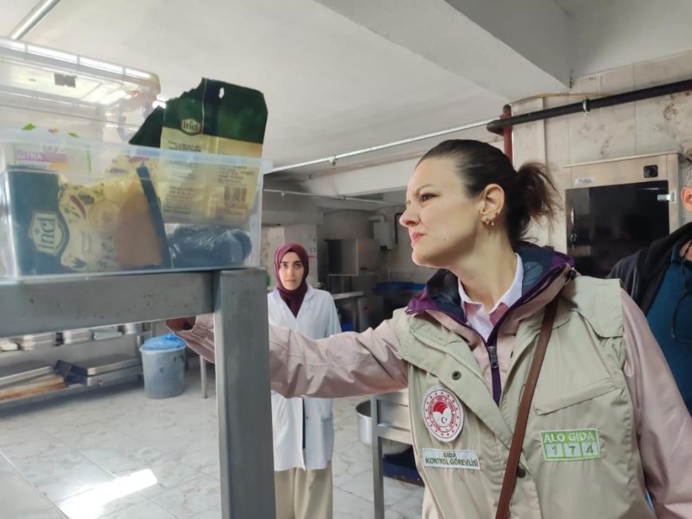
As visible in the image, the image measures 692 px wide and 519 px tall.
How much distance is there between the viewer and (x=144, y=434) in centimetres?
409

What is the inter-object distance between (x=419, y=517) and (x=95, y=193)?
2.82m

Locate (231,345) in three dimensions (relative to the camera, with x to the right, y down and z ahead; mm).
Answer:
(-126, 94, 499)

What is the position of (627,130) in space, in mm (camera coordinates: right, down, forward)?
(1459, -669, 2359)

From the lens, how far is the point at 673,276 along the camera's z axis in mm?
1525

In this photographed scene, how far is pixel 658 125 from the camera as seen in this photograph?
2264mm

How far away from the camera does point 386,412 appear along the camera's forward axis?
249 centimetres

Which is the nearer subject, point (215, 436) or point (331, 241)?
point (215, 436)

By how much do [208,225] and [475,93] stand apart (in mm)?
3157

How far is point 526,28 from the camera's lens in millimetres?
2098

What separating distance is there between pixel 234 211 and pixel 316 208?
20.9 feet

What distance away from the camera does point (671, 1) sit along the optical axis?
2133 millimetres

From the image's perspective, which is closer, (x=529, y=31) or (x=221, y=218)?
(x=221, y=218)

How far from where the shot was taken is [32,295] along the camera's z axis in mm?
404

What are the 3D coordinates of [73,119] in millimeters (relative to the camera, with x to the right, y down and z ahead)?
(-499, -256, 832)

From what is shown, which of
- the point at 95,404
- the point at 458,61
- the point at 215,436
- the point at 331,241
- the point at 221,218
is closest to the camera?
the point at 221,218

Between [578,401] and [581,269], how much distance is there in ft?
5.81

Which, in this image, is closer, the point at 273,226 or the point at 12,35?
the point at 12,35

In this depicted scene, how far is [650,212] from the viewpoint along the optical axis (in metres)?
2.26

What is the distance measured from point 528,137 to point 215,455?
10.7 feet

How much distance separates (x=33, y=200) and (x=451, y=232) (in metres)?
0.86

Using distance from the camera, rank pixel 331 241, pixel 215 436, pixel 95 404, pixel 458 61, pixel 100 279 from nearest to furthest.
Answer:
pixel 100 279 → pixel 458 61 → pixel 215 436 → pixel 95 404 → pixel 331 241

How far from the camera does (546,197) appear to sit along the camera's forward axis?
1264 mm
